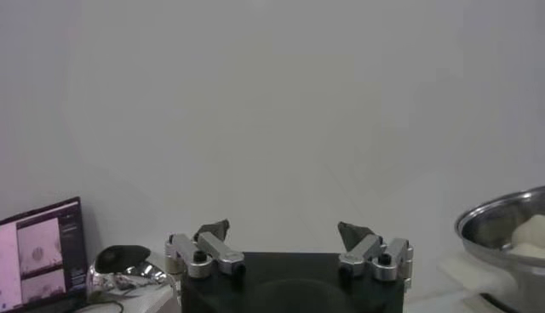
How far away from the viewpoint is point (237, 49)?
2.234ft

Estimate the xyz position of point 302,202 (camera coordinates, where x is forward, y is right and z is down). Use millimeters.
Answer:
(672, 69, 108)

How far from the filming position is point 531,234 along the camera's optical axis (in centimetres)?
40.4

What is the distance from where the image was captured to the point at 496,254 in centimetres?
30.6

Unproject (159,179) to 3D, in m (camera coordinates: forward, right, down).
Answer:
(0.720, -0.295, 0.055)

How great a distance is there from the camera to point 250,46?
0.676 metres

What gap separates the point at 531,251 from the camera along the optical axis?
387 mm

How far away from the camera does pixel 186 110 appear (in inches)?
27.75

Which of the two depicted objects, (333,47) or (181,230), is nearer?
(333,47)

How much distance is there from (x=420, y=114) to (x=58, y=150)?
93.5cm

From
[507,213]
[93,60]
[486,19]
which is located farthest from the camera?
[93,60]

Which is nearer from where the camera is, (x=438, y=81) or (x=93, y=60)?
(x=438, y=81)

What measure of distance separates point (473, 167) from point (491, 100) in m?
0.151

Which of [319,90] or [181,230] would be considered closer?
[319,90]

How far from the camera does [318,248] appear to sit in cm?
66.7

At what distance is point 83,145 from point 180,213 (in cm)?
32.7

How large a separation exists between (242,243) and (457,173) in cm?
52.8

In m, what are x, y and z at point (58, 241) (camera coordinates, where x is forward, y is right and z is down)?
(0.716, -0.557, 0.217)

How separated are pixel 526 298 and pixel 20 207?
1.091m

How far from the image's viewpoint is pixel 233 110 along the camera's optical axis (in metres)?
0.689

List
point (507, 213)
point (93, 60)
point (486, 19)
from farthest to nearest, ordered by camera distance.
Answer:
point (93, 60), point (486, 19), point (507, 213)

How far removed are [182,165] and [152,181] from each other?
0.305ft

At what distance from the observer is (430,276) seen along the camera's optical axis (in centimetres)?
63.5
